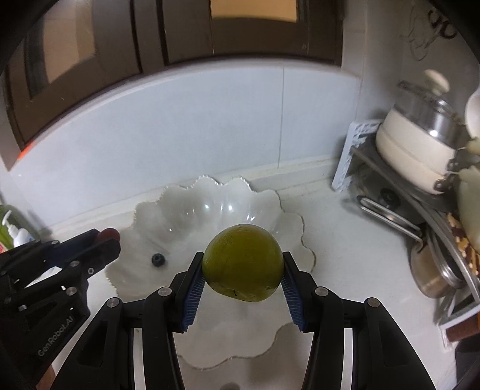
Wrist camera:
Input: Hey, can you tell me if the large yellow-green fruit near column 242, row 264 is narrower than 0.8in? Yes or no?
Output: no
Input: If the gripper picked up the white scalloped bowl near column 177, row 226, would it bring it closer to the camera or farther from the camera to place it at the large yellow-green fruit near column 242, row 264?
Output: closer
